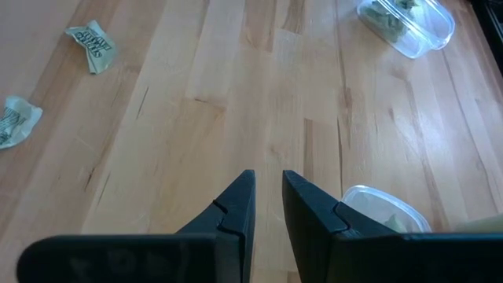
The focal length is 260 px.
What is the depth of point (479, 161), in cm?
34.8
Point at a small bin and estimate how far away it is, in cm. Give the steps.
Location: (413, 23)
Endpoints: (371, 29), (453, 29)
Apparent size = 453 - 371 = 82 px
Physical size ≈ 11.6 cm
Distance from the camera = focal length · physical size / apparent size = 260 · 11.6 / 82 = 36.8 cm
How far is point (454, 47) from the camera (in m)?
0.46
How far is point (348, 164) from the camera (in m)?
0.28
